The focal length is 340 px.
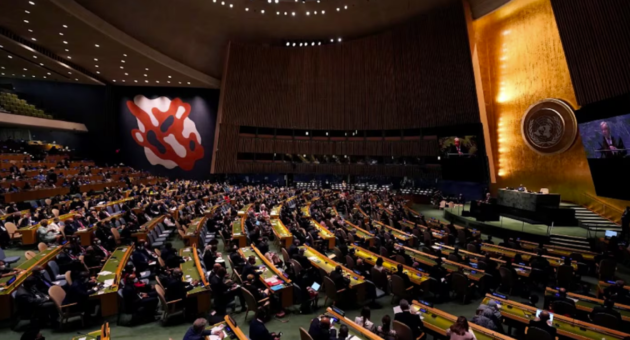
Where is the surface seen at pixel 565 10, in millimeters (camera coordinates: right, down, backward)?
(11304, -7204, -15320)

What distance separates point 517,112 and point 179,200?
69.3ft

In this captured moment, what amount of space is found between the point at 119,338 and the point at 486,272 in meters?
8.01

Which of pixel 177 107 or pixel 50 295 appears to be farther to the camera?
pixel 177 107

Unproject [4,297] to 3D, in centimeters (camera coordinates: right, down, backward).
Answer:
(-572, 235, -625)

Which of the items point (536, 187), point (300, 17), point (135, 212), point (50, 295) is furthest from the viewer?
point (300, 17)

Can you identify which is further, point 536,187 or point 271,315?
point 536,187

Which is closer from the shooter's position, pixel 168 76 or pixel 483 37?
pixel 483 37

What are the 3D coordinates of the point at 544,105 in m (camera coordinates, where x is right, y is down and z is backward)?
(12.89, -3.63, -19.05)

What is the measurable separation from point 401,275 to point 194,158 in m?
28.4

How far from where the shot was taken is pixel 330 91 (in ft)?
104

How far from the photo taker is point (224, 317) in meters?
5.60

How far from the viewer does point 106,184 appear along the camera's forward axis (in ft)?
74.2

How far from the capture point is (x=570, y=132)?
18.0m

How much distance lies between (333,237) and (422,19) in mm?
21353

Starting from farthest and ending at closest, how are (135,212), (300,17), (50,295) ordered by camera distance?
(300,17), (135,212), (50,295)

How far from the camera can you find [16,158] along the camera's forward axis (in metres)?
22.4

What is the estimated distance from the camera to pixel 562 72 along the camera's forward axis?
18016 mm

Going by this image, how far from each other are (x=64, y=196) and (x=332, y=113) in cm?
2136

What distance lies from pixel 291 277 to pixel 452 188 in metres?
21.1

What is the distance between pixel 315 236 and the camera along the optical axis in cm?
1207

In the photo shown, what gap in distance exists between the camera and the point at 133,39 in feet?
70.6

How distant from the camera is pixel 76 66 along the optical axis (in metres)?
25.8
